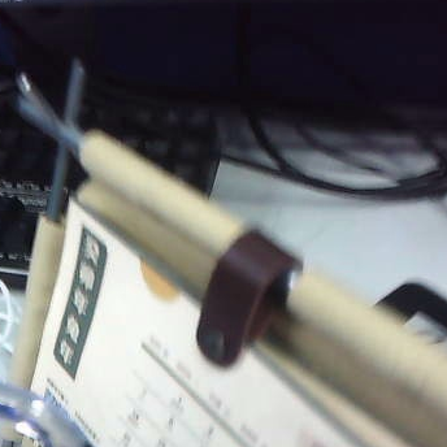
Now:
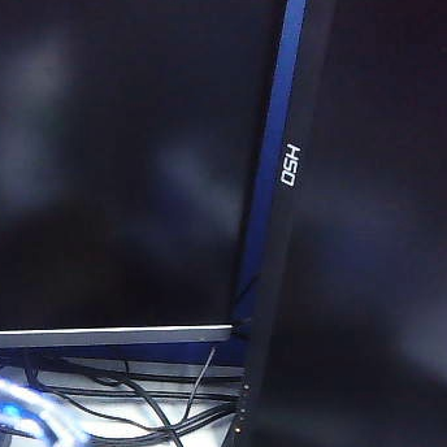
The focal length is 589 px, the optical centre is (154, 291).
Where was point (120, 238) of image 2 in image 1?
out of view
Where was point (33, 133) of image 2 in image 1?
out of view
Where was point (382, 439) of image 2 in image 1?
out of view
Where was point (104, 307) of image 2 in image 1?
out of view
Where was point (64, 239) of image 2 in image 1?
out of view
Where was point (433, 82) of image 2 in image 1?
out of view
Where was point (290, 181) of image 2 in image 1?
out of view
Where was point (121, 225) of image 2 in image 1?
out of view
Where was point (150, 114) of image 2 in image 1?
out of view
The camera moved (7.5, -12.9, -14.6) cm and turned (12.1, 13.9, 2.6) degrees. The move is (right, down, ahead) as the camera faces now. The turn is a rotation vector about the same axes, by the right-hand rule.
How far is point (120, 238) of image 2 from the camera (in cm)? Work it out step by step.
In image 1: out of view, so can't triangulate
Depth by eye ≈ 45.2 cm
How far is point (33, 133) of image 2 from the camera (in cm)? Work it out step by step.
In image 1: out of view, so can't triangulate
Depth by eye ≈ 40.0 cm
